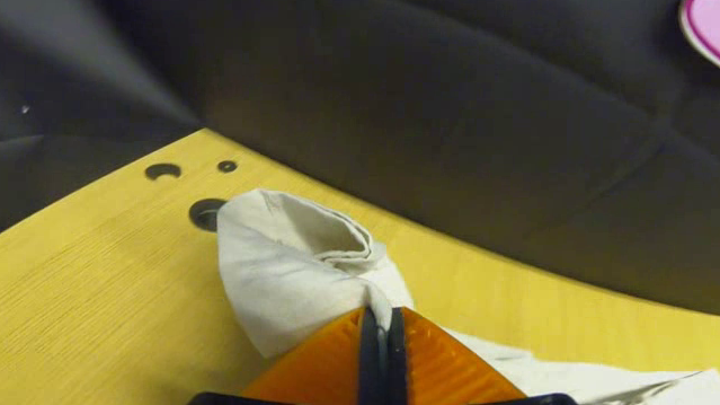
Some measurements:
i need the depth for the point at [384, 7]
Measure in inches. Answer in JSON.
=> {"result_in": 8.9}
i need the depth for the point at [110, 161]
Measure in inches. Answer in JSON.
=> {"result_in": 18.8}
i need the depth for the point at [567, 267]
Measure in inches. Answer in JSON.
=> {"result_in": 14.8}
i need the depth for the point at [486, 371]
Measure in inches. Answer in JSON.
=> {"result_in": 3.7}
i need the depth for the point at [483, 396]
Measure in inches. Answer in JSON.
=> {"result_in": 3.2}
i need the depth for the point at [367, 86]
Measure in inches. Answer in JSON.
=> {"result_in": 11.5}
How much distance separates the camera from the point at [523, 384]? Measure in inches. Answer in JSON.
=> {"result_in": 10.1}
